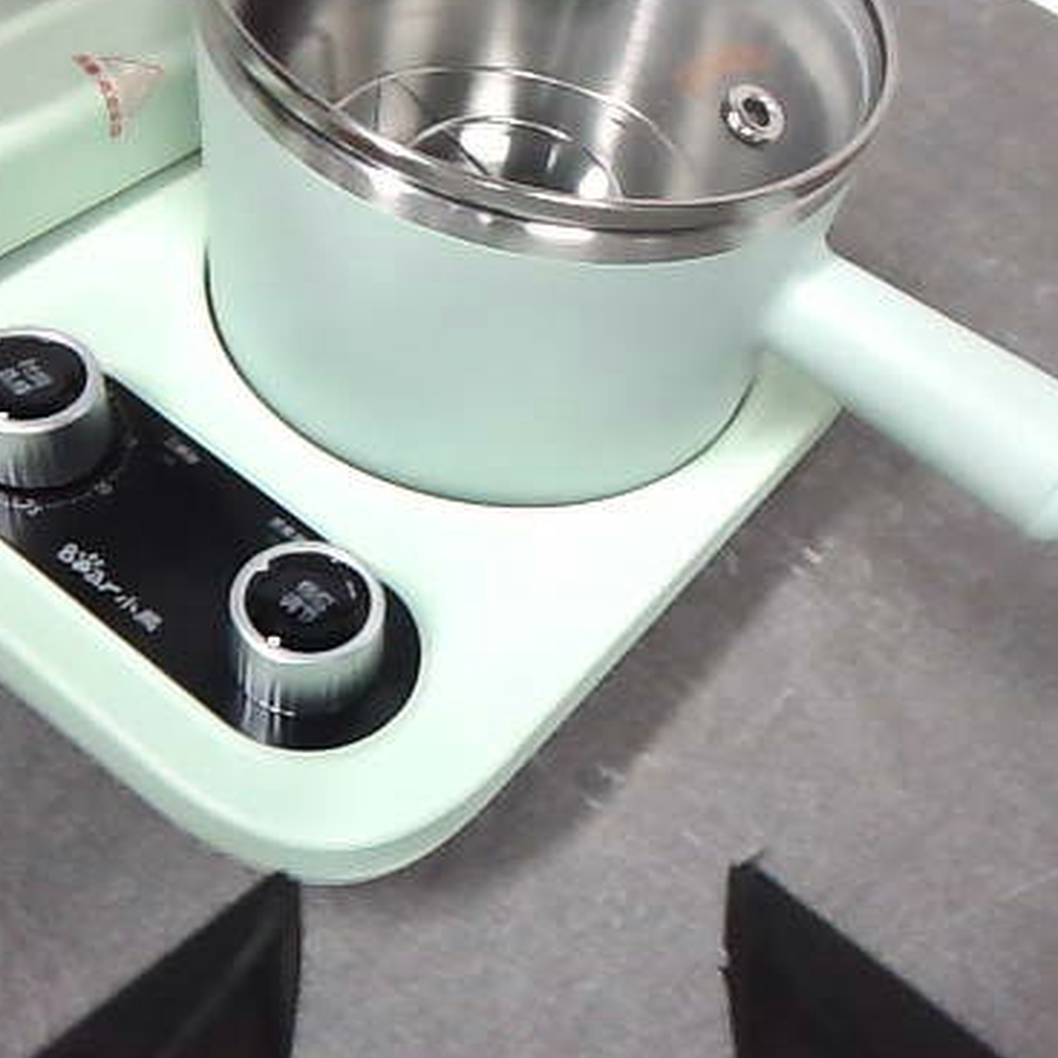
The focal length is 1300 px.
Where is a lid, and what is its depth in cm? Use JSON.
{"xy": [529, 108], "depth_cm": 35.6}
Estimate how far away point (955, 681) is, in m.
0.390
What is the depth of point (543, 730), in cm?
29.8
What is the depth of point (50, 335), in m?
0.300
